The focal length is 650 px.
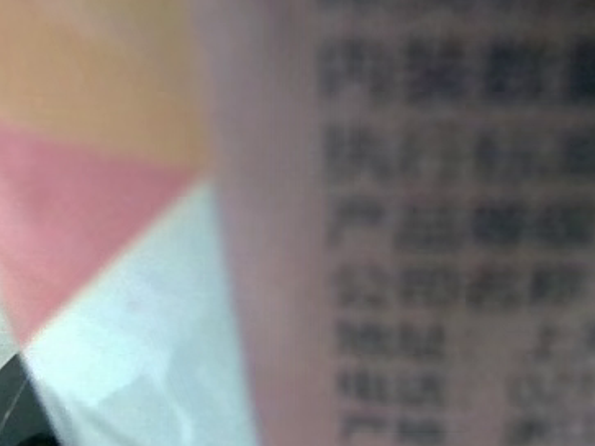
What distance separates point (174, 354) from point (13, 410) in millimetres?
17

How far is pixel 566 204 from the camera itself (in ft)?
0.15

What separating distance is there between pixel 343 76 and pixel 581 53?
17mm

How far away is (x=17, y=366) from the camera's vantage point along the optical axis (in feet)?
0.21

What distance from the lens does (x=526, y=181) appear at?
4.5 centimetres

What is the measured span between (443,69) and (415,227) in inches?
0.46

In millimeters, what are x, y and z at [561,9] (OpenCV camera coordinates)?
(18, -15, 41)

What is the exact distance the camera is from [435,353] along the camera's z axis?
5.1 cm

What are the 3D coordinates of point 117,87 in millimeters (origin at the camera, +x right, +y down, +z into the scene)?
(-15, -11, 54)

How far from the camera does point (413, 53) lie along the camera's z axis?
0.144 ft

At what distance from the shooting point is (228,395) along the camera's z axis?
0.177 feet

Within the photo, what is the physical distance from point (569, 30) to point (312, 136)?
0.065 ft

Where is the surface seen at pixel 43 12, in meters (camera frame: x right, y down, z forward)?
(-0.022, -0.019, 0.058)

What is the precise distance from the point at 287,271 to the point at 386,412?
0.55 inches

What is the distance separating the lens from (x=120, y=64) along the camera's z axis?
5.3 centimetres

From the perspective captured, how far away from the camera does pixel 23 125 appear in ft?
0.21

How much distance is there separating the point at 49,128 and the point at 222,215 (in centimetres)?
2.1

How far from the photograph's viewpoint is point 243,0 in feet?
0.15
